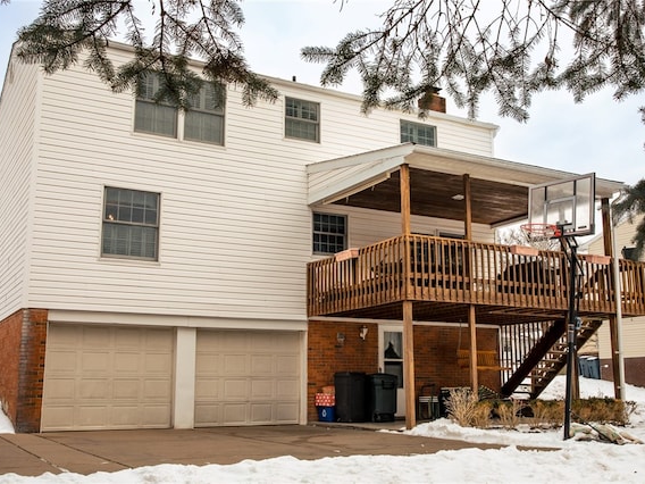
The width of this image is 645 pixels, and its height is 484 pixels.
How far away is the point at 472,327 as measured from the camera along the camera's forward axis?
14.3m

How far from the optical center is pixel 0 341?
1686 cm

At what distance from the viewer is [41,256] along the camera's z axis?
14.4 meters

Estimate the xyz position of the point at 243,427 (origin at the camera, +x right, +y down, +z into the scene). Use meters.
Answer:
(-1.65, 3.89, 15.79)

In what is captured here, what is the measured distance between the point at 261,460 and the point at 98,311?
7.38m

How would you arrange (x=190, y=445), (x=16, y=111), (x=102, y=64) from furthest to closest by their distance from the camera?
(x=16, y=111)
(x=190, y=445)
(x=102, y=64)

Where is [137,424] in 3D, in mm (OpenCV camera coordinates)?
(-3724, 3679, 15240)

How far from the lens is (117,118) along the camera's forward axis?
618 inches

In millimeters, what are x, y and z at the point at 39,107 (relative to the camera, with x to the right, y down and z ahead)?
(-5591, -2657, 14941)

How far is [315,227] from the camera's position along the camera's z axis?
57.8 feet

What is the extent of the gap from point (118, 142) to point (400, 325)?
7.67 m

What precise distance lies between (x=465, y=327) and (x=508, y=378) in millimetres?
1824

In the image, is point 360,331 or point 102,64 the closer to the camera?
point 102,64

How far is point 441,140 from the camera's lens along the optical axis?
2018 cm

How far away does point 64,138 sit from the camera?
15.1m

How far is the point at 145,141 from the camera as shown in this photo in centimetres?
1593

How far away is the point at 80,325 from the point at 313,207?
5823 mm

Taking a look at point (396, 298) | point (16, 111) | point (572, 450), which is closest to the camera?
point (572, 450)

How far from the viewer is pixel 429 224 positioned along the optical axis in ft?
62.0

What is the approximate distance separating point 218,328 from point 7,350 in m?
4.34

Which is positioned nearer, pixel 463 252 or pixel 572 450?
pixel 572 450

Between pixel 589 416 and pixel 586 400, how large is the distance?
0.41 metres

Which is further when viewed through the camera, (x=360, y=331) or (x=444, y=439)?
(x=360, y=331)
